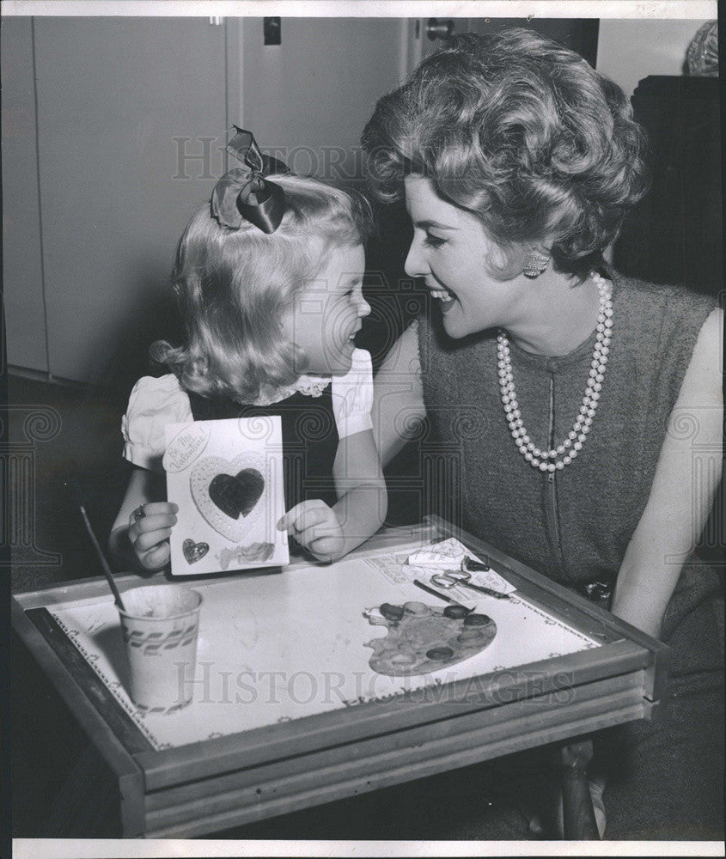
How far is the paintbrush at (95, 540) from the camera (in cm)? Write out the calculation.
Edges: (69, 483), (124, 610)
Real size across the line of sight ≈ 13.5 cm
Size in pixels = √((124 - 69)² + (610 - 483)²) = 138 px
Focal length ≈ 810 px
Distance = focal length · real size / size in pixels = 810 · 13.5 / 138 = 79.2 cm
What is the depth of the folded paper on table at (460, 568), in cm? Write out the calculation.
Edges: (434, 543), (511, 599)
Real size across the line of sight ≈ 12.1 cm
Size in pixels = √((511 - 434)² + (599 - 543)²) = 95 px
Distance = focal length · real size / size in pixels = 810 · 12.1 / 95 = 103.2 cm
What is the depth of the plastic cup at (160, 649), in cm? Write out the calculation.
Edges: (162, 584), (150, 712)
Real size across the line of sight ≈ 11.5 cm
Size in pixels = √((162 - 150)² + (712 - 584)²) = 129 px
Distance = focal length · real size / size in pixels = 810 · 11.5 / 129 = 72.2 cm
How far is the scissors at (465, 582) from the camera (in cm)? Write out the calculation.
Edges: (430, 578), (509, 594)
Real size across the line of sight ≈ 9.7 cm
Size in pixels = √((509 - 430)² + (594 - 578)²) = 81 px
Distance = focal length · real size / size in pixels = 810 · 9.7 / 81 = 97.0 cm
